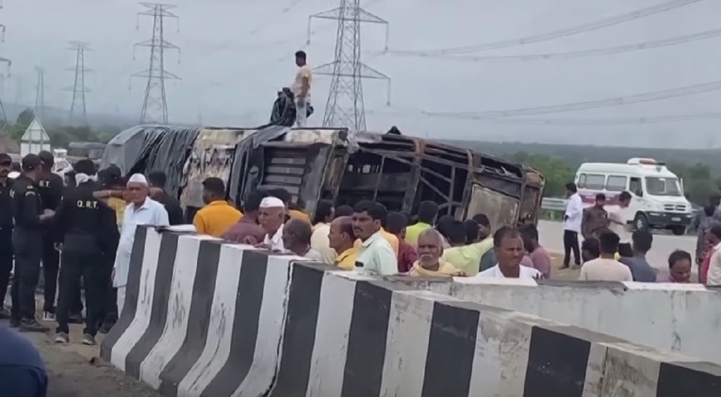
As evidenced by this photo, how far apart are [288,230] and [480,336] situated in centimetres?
425

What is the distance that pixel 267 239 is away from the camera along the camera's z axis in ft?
33.8

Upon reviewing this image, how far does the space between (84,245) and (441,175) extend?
763 centimetres

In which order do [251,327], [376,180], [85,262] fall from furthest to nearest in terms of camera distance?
[376,180] → [85,262] → [251,327]

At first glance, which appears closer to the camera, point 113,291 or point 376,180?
point 113,291

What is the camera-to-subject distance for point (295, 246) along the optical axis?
963cm

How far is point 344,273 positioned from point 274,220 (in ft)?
10.9

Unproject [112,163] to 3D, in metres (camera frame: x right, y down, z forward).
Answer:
(-4.67, -0.66, 23.09)

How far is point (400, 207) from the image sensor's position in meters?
18.4

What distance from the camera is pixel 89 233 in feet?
39.0

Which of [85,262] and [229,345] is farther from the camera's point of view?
[85,262]

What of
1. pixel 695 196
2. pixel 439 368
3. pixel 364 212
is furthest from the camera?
pixel 695 196

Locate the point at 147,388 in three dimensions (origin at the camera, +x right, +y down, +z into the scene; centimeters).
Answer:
(-163, 145, 936)

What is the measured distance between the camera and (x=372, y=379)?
6531 millimetres

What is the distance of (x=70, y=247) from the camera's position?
38.9 ft

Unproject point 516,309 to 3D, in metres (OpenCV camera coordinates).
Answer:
(1.00, 0.71, 7.81)

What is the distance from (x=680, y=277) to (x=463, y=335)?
5.83 m

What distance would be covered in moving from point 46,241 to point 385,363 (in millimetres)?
8129

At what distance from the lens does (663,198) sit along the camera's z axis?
4219cm

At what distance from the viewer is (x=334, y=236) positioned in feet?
31.7

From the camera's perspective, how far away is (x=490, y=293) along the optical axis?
7656 millimetres

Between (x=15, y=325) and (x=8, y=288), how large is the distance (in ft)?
12.9

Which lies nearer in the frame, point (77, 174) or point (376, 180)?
point (77, 174)
